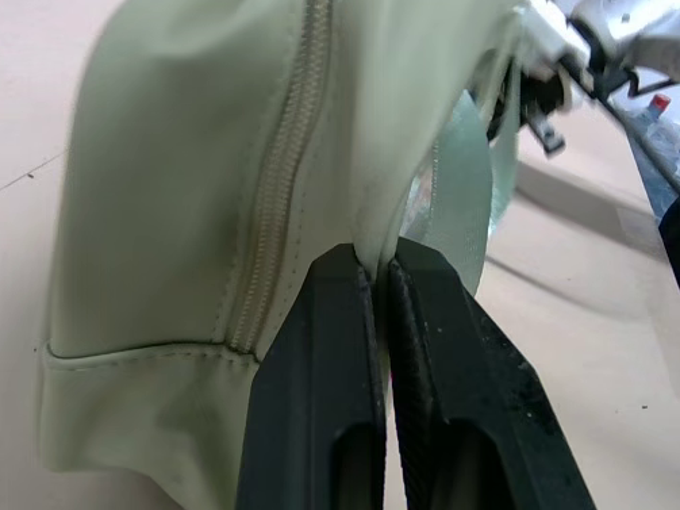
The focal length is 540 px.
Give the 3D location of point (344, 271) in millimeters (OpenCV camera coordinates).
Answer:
(1, 2, 80)

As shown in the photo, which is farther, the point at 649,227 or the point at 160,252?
the point at 649,227

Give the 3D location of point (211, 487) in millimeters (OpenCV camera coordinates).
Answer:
(-32, 57, 133)

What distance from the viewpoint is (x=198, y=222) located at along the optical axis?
4.34 inches

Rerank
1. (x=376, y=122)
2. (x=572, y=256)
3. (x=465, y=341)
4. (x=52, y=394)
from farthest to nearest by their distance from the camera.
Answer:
(x=572, y=256)
(x=52, y=394)
(x=376, y=122)
(x=465, y=341)

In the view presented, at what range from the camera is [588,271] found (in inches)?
13.46

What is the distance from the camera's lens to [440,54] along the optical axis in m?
0.096

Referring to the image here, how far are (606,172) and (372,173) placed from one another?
17.37 inches

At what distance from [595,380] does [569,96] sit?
0.183 metres

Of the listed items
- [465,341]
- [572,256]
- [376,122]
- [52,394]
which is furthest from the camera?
[572,256]

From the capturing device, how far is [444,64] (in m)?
0.095

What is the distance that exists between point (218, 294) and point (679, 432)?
0.241m

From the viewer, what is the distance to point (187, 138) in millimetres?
103

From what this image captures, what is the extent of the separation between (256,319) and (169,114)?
47 mm

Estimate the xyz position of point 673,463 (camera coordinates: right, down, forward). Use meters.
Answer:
(0.146, 0.091, 0.239)

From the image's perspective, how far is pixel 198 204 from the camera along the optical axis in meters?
0.109

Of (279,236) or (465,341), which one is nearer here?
(465,341)

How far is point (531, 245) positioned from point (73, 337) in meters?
0.297

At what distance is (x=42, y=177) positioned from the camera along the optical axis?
0.912ft

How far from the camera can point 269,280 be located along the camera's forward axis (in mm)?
114

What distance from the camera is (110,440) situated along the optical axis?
0.130 meters

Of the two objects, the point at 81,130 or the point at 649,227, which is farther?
the point at 649,227

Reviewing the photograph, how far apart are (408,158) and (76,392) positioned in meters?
0.093
